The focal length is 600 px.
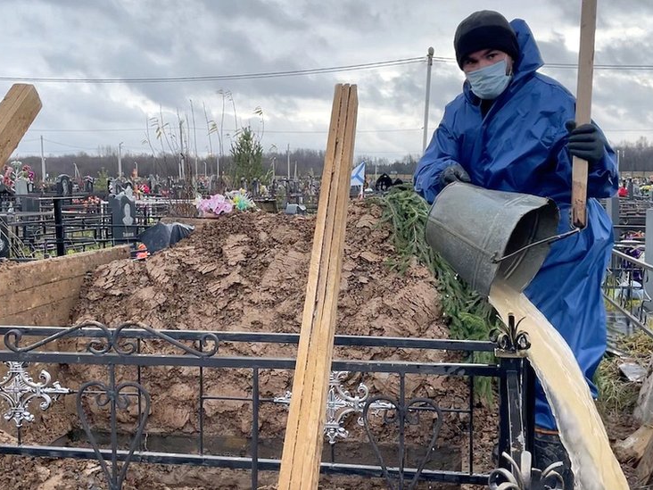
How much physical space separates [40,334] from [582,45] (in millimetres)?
2131

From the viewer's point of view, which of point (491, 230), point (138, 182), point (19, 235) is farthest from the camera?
point (138, 182)

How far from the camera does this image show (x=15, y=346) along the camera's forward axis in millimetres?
2178

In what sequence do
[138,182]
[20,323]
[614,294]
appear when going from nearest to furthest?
[20,323], [614,294], [138,182]

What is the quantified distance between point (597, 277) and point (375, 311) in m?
2.53

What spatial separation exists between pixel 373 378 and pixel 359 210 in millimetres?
1930

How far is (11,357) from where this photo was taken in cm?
213

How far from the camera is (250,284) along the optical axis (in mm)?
5345

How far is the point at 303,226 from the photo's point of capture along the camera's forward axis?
5936 millimetres

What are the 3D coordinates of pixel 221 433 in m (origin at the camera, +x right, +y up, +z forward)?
(-0.82, -1.48, 4.77)

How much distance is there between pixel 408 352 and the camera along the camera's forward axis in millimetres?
4581

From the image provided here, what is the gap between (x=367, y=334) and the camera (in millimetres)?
4666

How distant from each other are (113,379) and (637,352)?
4.25 meters

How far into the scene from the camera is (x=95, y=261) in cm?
579

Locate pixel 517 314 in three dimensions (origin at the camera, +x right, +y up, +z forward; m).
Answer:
(0.65, -0.24, 2.04)

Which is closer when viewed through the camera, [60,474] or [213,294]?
[60,474]

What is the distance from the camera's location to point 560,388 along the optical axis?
184cm

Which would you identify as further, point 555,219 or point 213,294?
point 213,294

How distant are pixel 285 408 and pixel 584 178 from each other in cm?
335

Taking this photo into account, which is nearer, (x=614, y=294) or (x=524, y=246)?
(x=524, y=246)

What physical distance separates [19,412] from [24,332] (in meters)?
0.54

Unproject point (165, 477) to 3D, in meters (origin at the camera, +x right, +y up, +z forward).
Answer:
(-1.27, -1.83, 4.79)

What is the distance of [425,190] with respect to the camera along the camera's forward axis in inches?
95.6
